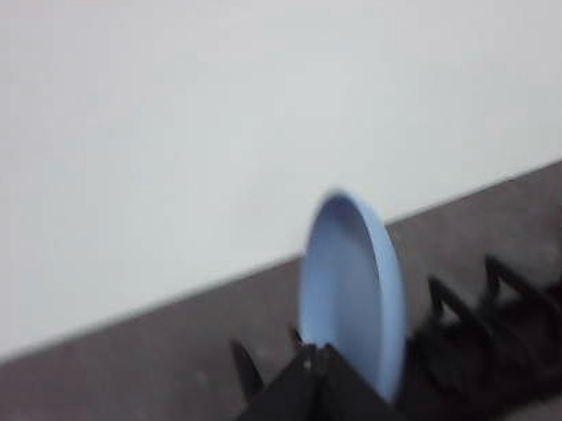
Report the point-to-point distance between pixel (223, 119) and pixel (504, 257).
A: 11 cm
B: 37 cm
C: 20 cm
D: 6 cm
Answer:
B
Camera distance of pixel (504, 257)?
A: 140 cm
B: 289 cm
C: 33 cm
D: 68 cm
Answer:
D
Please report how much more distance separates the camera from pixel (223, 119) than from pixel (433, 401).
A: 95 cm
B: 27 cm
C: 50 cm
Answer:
B
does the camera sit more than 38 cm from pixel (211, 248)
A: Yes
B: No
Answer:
A
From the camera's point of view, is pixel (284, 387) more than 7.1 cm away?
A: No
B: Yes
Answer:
B
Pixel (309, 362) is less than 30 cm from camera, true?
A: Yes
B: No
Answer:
A
